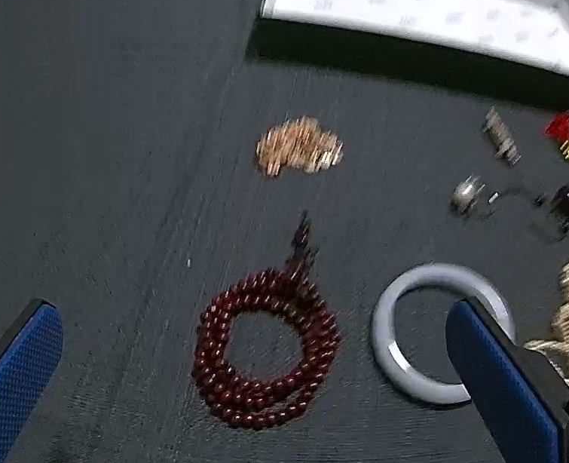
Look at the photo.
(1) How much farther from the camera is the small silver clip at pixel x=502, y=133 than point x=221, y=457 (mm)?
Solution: 114
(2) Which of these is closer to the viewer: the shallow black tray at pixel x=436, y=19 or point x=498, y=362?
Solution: point x=498, y=362
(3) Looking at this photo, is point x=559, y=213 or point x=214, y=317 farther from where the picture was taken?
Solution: point x=559, y=213
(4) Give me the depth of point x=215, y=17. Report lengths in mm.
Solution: 352
